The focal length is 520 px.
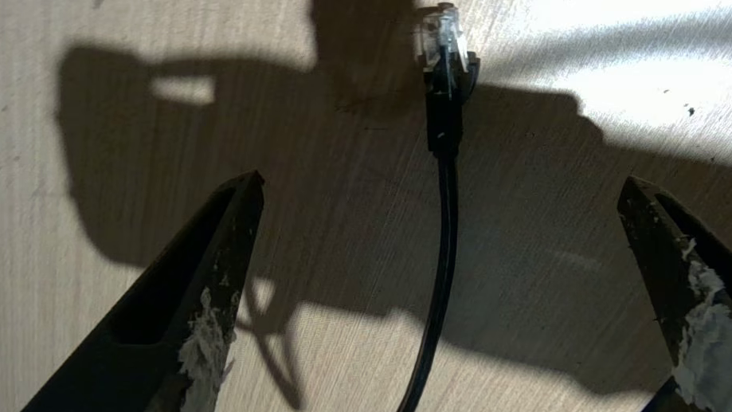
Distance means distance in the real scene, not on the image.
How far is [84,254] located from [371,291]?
13.4 centimetres

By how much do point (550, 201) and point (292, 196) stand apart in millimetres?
95

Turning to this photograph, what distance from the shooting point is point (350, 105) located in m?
0.180

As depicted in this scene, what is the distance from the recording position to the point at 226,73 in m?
0.187

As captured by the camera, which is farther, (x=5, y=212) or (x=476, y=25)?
(x=5, y=212)

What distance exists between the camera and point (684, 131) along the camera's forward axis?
0.156 metres

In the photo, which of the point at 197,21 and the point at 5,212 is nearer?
the point at 197,21

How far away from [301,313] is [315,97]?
95mm

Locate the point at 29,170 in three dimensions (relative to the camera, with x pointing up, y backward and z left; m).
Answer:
(0.015, -0.229, 0.142)

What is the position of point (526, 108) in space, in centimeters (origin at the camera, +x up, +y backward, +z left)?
(3.1, -16.4, -5.2)

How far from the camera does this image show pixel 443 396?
225mm

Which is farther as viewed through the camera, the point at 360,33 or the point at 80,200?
the point at 80,200

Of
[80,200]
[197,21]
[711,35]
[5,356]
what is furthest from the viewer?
[5,356]

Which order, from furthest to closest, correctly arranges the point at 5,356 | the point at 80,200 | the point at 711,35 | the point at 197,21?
the point at 5,356, the point at 80,200, the point at 197,21, the point at 711,35

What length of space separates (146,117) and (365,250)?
9.7 cm

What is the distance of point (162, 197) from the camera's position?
217mm

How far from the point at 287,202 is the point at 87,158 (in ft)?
0.283

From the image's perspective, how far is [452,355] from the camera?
214 mm

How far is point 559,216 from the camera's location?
177 mm

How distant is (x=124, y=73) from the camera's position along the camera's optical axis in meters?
0.197

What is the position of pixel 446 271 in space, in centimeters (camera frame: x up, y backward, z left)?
(-2.4, -19.2, -3.0)

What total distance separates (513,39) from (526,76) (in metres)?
0.012

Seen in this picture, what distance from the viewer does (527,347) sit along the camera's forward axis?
20.3cm
